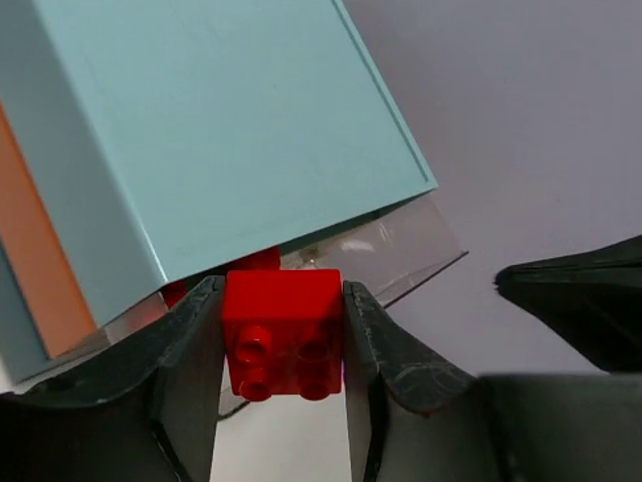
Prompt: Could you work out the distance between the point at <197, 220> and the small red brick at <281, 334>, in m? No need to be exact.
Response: 0.16 m

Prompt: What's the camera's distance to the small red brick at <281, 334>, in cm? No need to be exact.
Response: 14 cm

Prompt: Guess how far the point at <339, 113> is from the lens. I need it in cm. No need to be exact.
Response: 43 cm

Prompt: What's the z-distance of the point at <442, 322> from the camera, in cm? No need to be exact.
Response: 73 cm

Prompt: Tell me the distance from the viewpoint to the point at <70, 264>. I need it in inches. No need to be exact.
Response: 11 in

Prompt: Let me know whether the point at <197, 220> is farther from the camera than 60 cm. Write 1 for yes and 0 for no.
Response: 0

